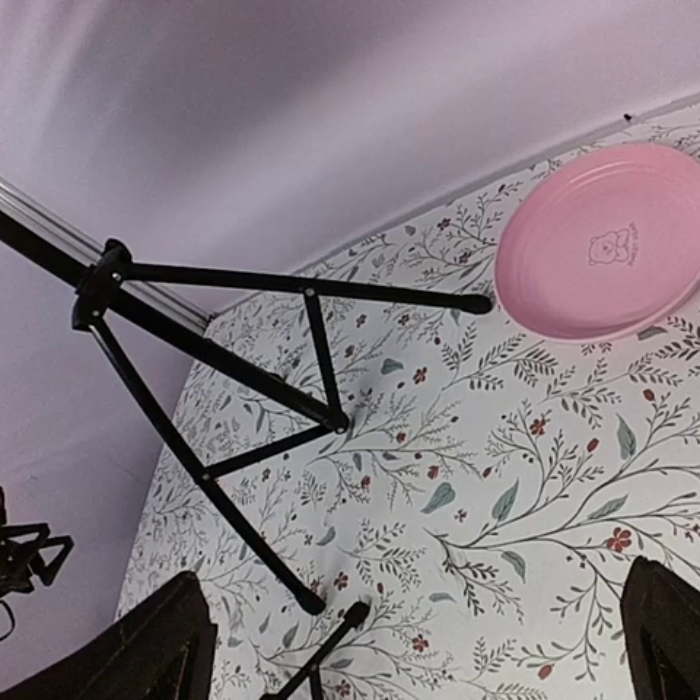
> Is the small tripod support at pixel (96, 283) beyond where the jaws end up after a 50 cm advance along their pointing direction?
no
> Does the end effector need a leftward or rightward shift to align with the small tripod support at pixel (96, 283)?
left
